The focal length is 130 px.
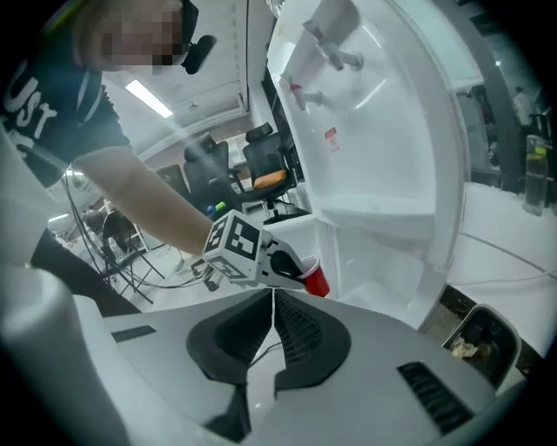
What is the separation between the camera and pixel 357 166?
0.611 ft

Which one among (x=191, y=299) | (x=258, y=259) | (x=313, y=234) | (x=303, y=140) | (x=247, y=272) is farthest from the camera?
(x=191, y=299)

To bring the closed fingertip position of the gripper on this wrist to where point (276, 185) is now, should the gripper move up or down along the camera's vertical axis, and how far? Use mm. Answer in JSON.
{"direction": "up", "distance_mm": 368}

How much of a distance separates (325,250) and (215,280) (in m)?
0.855

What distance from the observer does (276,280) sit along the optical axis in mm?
211

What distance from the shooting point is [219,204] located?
1045mm

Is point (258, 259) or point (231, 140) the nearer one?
point (258, 259)

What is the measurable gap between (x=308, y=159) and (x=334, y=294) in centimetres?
45.6

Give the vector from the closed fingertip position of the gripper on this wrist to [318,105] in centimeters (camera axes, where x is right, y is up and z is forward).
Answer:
(8.4, 28.3, 9.2)

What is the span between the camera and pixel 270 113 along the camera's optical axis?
77.74 inches

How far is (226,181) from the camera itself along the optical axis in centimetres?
101.0

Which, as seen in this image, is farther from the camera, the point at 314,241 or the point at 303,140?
the point at 314,241

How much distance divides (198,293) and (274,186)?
996 mm

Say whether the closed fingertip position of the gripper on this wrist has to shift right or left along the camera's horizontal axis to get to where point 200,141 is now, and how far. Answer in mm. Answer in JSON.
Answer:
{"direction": "left", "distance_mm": 678}

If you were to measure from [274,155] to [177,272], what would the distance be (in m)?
1.628

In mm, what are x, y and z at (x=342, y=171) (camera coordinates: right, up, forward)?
(120, 98, 222)

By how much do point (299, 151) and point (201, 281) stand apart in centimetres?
109.7

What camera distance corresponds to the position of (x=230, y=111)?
2323 millimetres

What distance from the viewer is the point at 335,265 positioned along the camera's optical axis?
38.5 centimetres

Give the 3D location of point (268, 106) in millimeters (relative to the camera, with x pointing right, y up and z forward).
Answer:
(-184, 2140, 1929)

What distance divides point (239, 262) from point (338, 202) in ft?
0.675

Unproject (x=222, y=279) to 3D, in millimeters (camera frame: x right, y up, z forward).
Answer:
(-406, -402, 864)

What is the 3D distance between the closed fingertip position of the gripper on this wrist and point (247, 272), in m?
0.070

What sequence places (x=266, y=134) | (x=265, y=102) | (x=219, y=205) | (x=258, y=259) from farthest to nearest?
1. (x=265, y=102)
2. (x=266, y=134)
3. (x=219, y=205)
4. (x=258, y=259)

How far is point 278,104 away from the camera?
5.536 ft

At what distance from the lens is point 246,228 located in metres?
0.184
